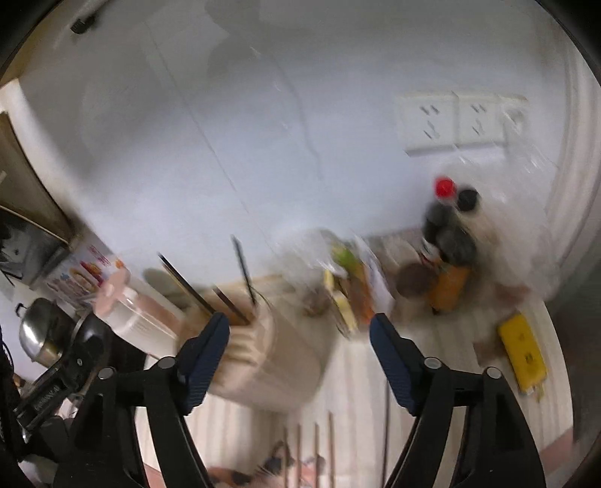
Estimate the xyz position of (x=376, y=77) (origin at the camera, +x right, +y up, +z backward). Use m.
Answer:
(0.088, 0.200, -0.192)

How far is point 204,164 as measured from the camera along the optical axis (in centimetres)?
27.9

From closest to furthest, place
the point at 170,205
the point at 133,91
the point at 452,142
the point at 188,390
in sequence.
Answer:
the point at 188,390, the point at 133,91, the point at 452,142, the point at 170,205

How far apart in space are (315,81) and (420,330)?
425 mm

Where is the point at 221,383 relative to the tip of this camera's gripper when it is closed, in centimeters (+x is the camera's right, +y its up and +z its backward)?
(-7.8, -9.1, -6.8)

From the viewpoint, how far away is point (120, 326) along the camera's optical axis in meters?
0.332

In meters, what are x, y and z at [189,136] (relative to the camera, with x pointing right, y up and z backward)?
(-0.141, 0.154, -0.246)

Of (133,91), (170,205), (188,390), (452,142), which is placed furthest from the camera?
(170,205)

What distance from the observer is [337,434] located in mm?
281

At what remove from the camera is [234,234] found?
0.373 meters

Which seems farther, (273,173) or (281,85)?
(273,173)

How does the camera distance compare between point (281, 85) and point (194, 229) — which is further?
point (194, 229)

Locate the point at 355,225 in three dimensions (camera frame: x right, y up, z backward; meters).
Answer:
(0.090, 0.049, -0.360)

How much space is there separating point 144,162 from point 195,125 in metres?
0.105

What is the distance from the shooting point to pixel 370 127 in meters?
0.243

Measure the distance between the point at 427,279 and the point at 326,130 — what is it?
263 mm

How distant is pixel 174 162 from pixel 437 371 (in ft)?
1.142

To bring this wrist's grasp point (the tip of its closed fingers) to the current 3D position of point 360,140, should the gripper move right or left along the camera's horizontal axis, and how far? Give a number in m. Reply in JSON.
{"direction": "right", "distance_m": 0.075}

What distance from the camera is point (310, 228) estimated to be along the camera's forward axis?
0.364 m

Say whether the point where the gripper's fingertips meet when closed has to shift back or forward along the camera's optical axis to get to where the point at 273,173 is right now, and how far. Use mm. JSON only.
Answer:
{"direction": "forward", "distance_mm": 164}

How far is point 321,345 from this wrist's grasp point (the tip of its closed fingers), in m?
0.327

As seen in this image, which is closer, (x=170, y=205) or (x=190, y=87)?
(x=190, y=87)

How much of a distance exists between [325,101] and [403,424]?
45.7 cm

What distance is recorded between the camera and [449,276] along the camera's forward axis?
29.9 cm

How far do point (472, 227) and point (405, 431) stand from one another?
30.8cm

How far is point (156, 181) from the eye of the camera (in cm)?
29.0

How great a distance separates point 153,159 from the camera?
26.4 cm
